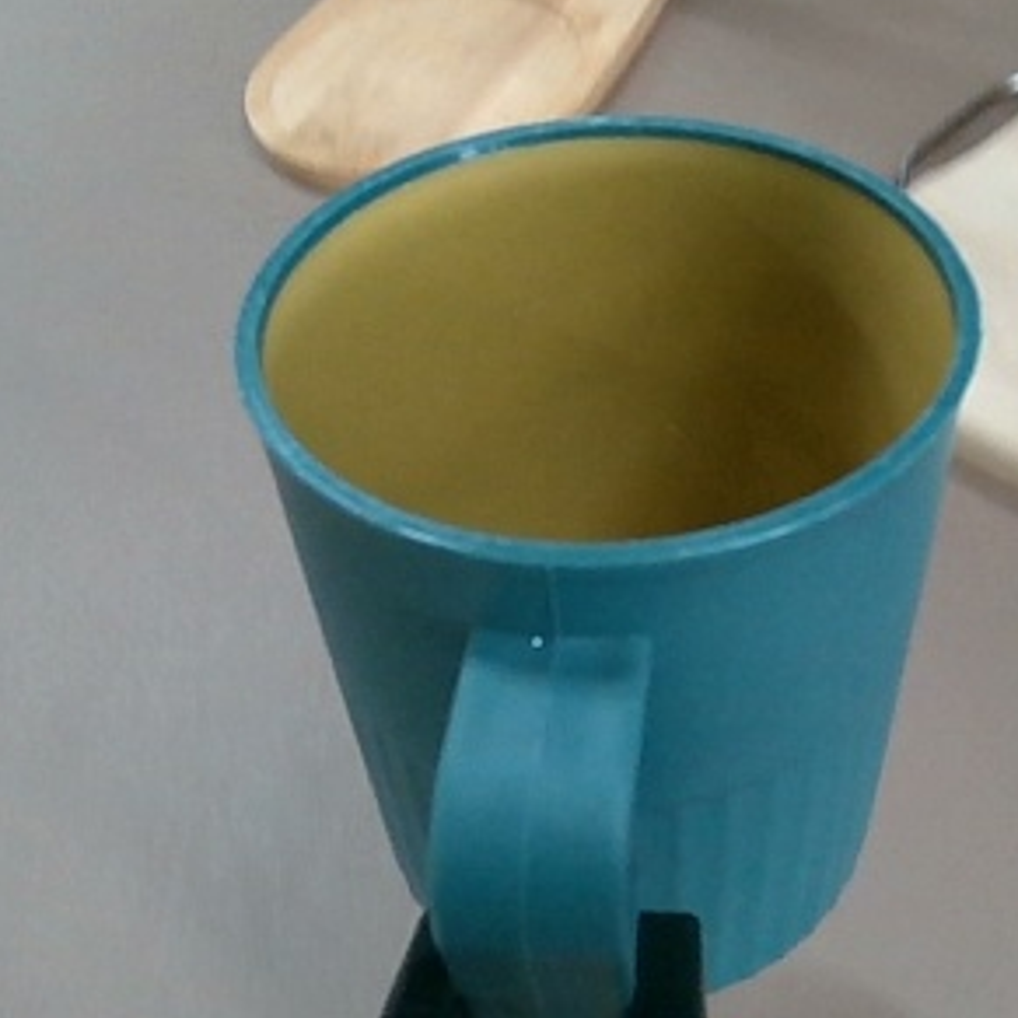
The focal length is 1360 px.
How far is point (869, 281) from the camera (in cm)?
16.6
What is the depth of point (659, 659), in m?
0.132
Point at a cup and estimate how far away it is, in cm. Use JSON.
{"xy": [603, 386], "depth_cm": 19.3}
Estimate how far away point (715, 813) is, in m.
0.150
